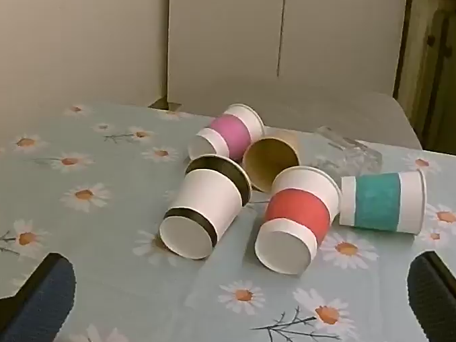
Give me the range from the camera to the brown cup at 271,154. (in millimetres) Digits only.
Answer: 499
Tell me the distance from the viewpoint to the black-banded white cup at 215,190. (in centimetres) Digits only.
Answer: 39.1
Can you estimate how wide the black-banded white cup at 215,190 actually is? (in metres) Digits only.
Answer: 0.059
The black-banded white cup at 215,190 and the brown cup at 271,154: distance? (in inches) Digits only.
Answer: 5.0
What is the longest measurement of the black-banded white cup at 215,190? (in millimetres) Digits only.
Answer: 109
